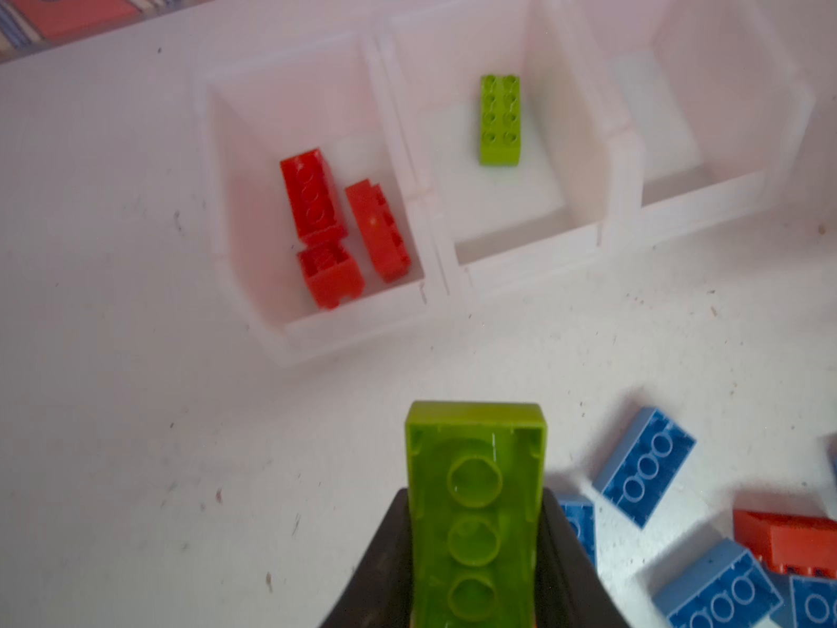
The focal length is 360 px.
Input: In the camera image, which one lacks the other on its right side: the lime green lego at pixel x=476, y=446 or the blue brick at pixel x=638, y=473?
Output: the blue brick
Input: If a divider is placed between the red lego at pixel x=806, y=546 and the blue brick at pixel x=638, y=473, on which side of it in the image does the blue brick at pixel x=638, y=473 end up, right or left?
Output: left
Input: In 'the lime green lego at pixel x=476, y=446 is ___ the camera than the blue brick at pixel x=638, y=473', which phrase, farther from or closer to, would make the sentence right?
Output: closer to
Input: If a bug swapped left and right in a detector, which object would it wrongly call the left one, the red lego at pixel x=806, y=546 or the lime green lego at pixel x=476, y=446?
Output: the red lego
